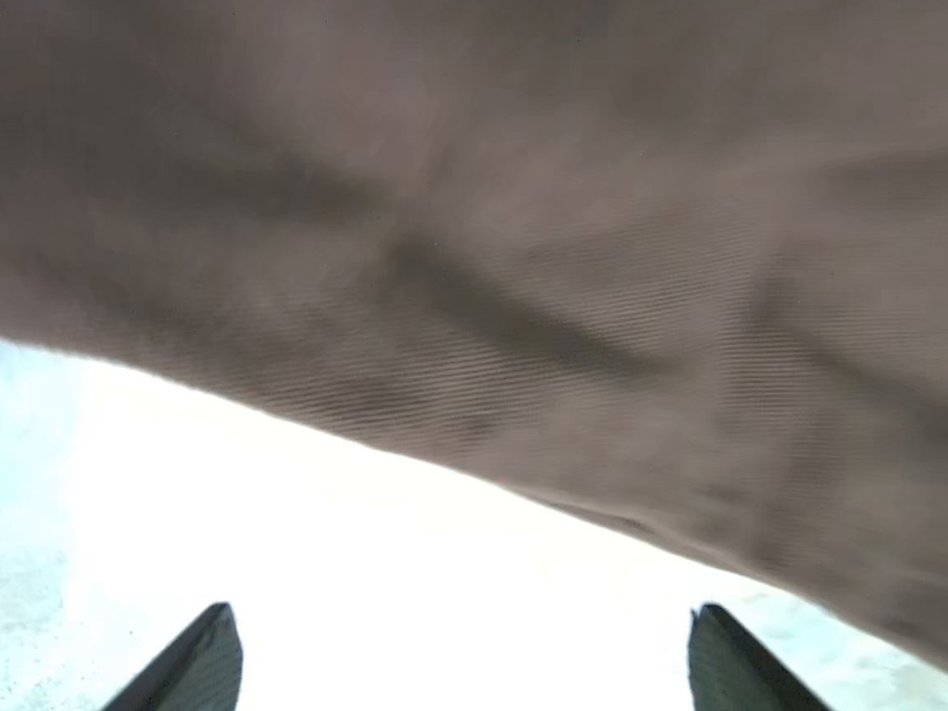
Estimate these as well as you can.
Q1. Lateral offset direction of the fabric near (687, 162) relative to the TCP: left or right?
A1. right

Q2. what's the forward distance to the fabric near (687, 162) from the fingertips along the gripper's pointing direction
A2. 7.5 centimeters

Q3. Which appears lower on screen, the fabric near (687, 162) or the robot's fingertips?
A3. the robot's fingertips

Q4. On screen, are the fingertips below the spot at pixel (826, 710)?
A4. no

